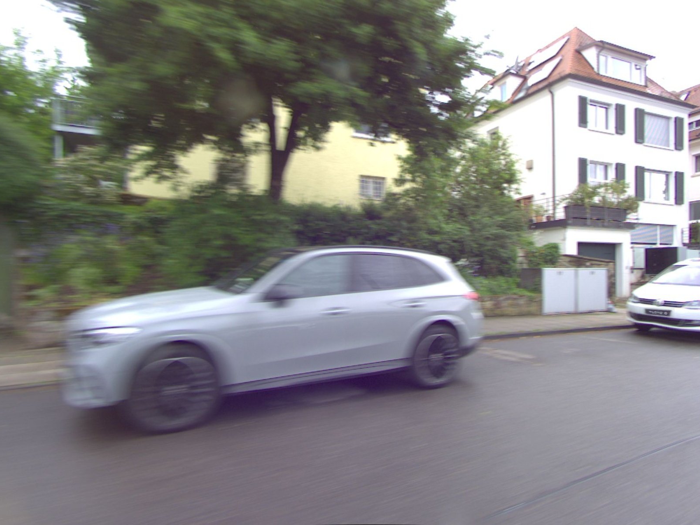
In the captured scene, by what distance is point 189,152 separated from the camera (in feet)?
47.4

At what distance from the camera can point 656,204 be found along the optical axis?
73.6ft

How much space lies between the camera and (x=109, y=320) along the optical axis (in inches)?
145

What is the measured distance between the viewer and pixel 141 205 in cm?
1029

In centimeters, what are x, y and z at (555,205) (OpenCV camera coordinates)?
(1007, -268, 2054)

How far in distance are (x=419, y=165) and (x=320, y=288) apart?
8.08 meters

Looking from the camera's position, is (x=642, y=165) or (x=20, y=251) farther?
(x=642, y=165)

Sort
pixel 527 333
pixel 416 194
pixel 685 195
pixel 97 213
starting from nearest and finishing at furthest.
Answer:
pixel 527 333, pixel 97 213, pixel 416 194, pixel 685 195

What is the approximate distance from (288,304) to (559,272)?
10.1m

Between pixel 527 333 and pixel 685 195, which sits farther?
pixel 685 195

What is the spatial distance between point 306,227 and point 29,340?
6335mm

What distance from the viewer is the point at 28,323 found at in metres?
7.10

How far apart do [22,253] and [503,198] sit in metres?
12.8

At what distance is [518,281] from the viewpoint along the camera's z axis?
12320 mm

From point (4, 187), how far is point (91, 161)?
263 centimetres

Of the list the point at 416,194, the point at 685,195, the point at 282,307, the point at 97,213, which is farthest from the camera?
the point at 685,195

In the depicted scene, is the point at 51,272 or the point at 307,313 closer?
the point at 307,313

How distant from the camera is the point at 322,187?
53.7ft

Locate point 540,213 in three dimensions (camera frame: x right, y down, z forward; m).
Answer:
(8.05, -1.99, 17.83)

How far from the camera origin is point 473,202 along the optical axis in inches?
582

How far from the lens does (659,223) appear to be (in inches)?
898

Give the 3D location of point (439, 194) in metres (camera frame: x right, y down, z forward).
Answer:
(2.72, -1.99, 12.90)

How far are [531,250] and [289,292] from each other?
11392mm
